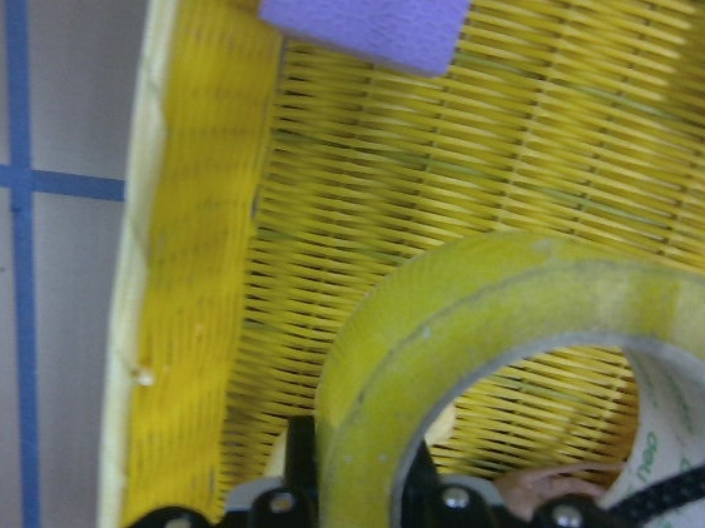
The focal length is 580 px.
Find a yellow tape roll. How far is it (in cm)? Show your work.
Position in the image: (481, 303)
Edge pixels: (318, 446), (661, 267)
Size in the image = sqrt((661 - 318)^2 + (446 - 267)^2) = 387 px
Physical size: about 8.6 cm
Depth = focal length * physical size / size in the image = 580 * 8.6 / 387 = 12.9 cm
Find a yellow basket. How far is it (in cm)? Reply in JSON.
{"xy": [288, 184], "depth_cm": 25.0}
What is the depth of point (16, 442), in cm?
30.1
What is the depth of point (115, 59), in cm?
24.5
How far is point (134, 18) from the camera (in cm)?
24.0
